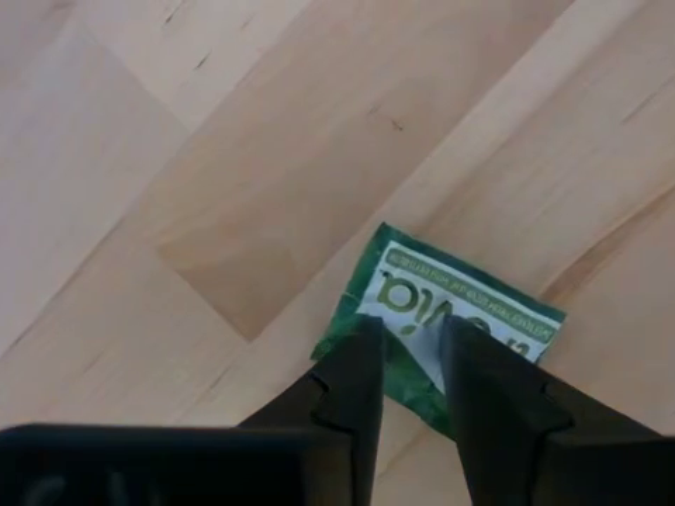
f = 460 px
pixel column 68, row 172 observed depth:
11.2 cm.
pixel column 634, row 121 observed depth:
9.6 cm.
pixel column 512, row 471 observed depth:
6.2 cm.
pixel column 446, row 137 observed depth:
10.1 cm.
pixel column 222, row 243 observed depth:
10.8 cm.
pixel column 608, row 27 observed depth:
9.6 cm.
